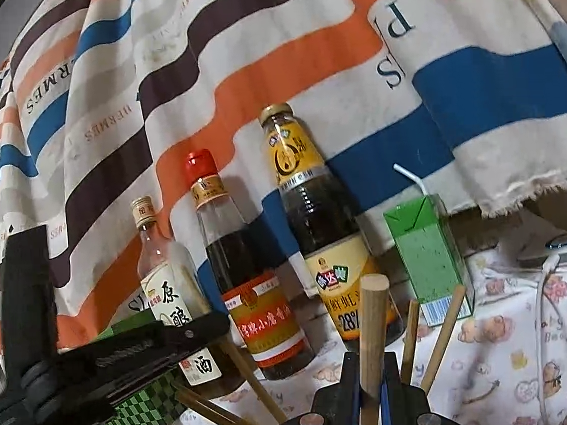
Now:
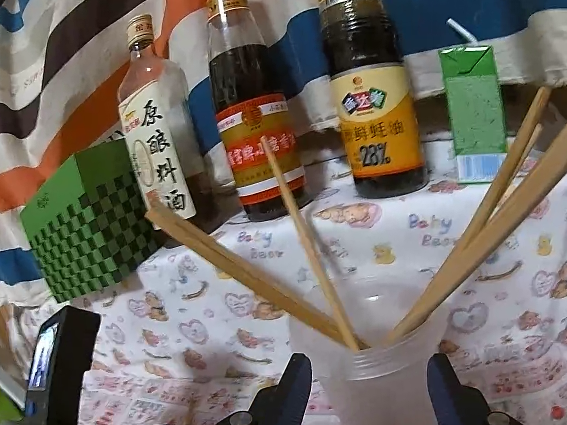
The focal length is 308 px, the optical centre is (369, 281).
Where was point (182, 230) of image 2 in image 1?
[208, 405]
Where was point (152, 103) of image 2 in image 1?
[167, 284]
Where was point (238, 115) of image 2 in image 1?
[237, 297]
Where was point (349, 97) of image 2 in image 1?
[320, 276]
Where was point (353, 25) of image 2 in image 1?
[309, 208]
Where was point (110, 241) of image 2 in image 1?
[153, 396]
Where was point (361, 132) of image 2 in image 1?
[335, 304]
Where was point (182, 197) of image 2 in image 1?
[207, 362]
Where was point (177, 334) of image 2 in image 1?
out of view
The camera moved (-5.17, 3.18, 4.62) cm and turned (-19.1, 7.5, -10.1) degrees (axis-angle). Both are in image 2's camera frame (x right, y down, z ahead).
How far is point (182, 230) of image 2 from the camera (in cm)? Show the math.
Match in image 1: (208, 405)
Lens distortion: too large to triangulate
Depth by eye ≈ 14.7 cm
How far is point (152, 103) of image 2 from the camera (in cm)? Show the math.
Match in image 1: (167, 284)
Lens distortion: too large to triangulate
Depth by eye ≈ 18.6 cm
